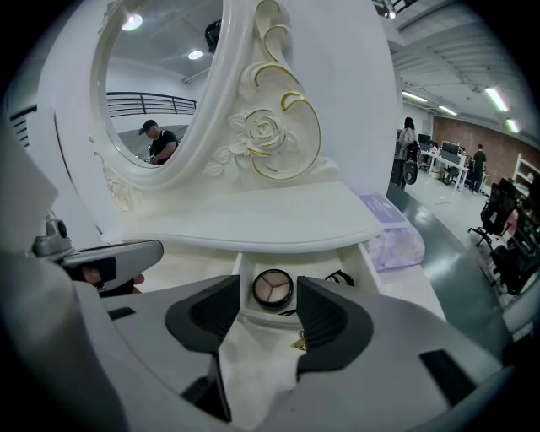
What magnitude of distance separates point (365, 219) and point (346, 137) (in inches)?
6.37

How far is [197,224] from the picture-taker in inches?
6.96

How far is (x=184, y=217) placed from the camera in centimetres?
20.8

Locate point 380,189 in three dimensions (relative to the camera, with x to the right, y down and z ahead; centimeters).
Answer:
(25.9, -5.8, 23.7)

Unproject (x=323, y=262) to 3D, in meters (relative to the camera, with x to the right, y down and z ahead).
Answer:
(0.079, 0.070, 0.171)

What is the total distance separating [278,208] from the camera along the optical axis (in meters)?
0.173

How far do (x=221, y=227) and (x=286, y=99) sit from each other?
0.658 ft

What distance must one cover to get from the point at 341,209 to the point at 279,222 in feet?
0.260

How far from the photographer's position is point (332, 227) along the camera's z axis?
0.126 metres

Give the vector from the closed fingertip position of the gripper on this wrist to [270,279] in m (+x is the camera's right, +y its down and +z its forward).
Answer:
(0.009, 0.027, 0.041)

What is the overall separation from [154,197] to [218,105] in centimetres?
28.0

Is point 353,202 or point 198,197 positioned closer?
point 353,202

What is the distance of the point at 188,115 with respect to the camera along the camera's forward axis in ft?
11.677

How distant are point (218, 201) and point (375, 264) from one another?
0.273m

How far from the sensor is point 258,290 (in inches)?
5.49

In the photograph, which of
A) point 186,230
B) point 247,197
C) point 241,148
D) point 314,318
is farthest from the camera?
point 247,197

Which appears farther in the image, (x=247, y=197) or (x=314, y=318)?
(x=247, y=197)

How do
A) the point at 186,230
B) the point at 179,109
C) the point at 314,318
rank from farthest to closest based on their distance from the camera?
the point at 179,109
the point at 186,230
the point at 314,318

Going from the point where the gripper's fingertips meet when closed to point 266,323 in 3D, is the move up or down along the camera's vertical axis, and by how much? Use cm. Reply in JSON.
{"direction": "down", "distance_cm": 3.4}

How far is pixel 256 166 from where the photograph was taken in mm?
206

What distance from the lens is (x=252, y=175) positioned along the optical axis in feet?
0.717

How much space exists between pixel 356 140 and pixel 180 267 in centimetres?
42.8

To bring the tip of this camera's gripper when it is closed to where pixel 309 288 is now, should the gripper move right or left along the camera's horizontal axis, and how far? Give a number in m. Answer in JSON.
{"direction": "right", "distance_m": 0.035}

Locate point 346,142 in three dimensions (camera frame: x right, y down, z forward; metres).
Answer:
(0.141, -0.132, 0.194)

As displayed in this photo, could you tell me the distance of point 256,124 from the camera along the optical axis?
0.158m

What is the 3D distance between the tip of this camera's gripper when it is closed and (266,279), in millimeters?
50

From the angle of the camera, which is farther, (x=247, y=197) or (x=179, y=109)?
(x=179, y=109)
